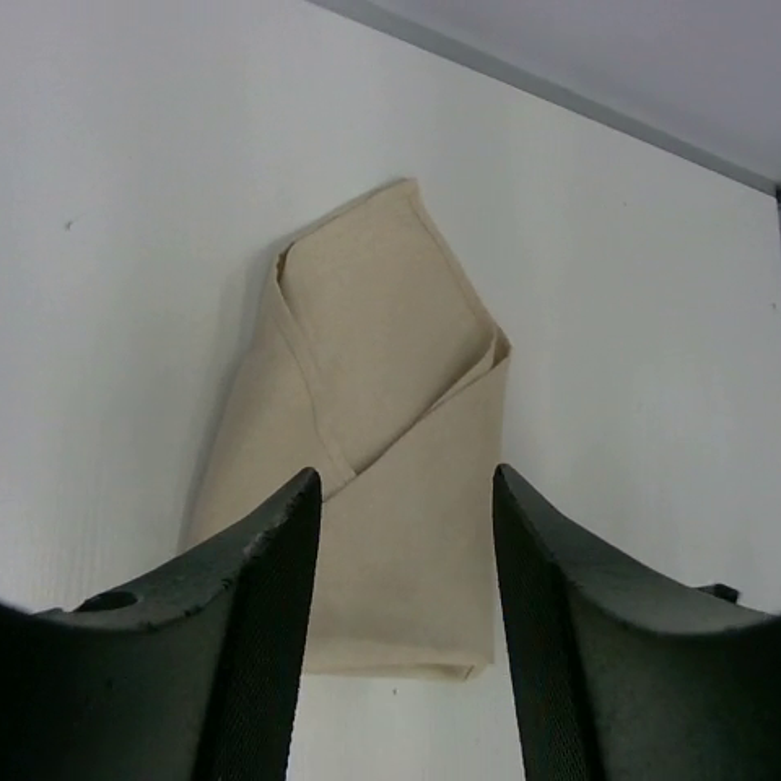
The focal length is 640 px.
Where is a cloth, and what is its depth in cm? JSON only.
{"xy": [371, 378], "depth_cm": 45.6}
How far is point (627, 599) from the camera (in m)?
0.076
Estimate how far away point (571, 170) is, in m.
0.600
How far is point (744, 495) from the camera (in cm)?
68.3
